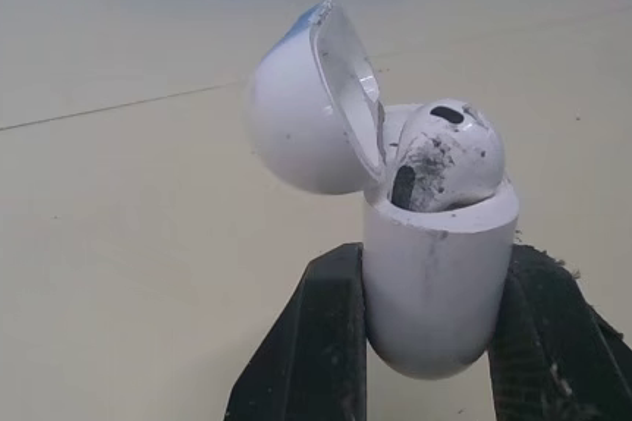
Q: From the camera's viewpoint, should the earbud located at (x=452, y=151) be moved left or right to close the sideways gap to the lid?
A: Left
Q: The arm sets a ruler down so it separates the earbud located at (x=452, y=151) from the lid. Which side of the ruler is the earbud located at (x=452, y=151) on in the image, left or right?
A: Right
